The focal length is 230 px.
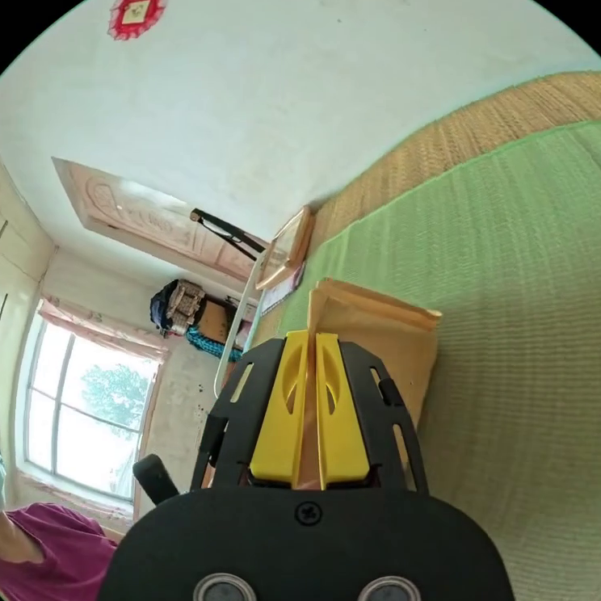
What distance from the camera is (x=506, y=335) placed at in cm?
20.5

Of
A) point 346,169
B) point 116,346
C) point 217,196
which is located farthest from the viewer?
point 116,346

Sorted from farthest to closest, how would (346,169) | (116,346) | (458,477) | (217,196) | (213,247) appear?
(116,346) → (213,247) → (217,196) → (346,169) → (458,477)

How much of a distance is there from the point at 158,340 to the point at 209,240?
1.684m

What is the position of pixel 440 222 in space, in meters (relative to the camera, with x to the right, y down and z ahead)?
(0.261, -0.158, 0.372)

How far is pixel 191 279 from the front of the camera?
2.181 meters

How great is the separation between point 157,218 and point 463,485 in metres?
2.012

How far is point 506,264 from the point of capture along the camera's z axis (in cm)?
23.6

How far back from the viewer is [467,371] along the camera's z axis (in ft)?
0.730

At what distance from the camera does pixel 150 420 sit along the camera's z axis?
2326 mm

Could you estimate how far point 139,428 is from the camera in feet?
7.580

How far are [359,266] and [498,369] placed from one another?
400 mm

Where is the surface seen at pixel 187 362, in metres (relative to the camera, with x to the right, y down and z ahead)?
(-1.497, 0.763, 2.692)

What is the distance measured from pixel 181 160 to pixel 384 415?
120.1 cm

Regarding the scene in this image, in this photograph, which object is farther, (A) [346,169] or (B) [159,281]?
(B) [159,281]

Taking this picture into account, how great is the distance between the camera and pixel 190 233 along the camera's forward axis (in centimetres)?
159.7

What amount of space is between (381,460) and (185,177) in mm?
1276

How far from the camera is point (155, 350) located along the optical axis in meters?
2.486

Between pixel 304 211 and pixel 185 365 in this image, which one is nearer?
pixel 304 211

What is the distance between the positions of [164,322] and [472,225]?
235.0 centimetres

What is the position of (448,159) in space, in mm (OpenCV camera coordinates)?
(325, -338, 400)

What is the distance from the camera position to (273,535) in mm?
31
